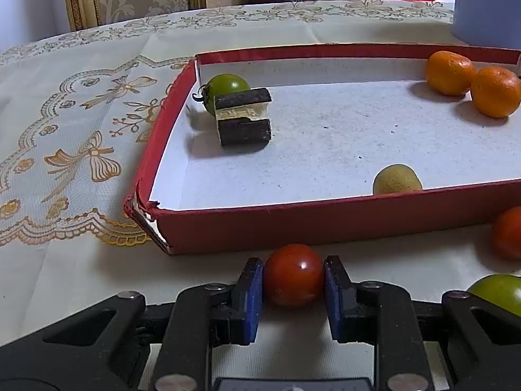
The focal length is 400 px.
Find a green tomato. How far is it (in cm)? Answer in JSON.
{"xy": [512, 292], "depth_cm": 12.5}
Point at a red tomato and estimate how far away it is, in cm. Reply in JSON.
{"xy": [291, 269], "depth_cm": 14.2}
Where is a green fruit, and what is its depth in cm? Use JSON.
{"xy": [397, 178], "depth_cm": 19.0}
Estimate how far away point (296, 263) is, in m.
0.14
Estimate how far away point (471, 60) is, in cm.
33.9
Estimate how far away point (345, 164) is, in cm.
24.3
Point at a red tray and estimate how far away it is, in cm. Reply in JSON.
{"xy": [197, 197], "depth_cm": 21.8}
